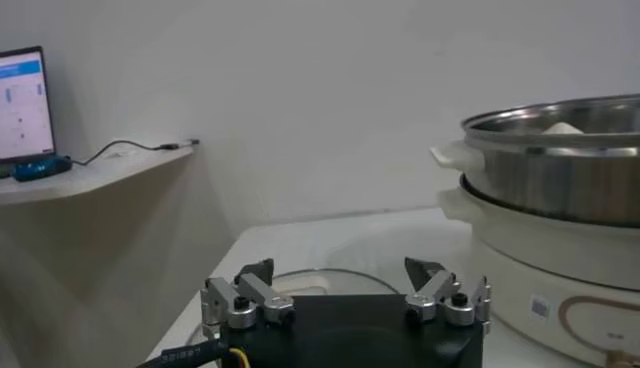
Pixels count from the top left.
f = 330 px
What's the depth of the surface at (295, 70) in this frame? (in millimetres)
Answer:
695
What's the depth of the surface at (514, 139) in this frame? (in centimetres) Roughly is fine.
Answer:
29
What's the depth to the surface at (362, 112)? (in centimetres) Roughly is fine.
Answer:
71
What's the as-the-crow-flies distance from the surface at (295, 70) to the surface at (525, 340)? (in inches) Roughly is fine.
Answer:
24
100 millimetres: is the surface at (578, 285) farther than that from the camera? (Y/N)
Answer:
Y
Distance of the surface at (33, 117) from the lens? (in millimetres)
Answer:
709
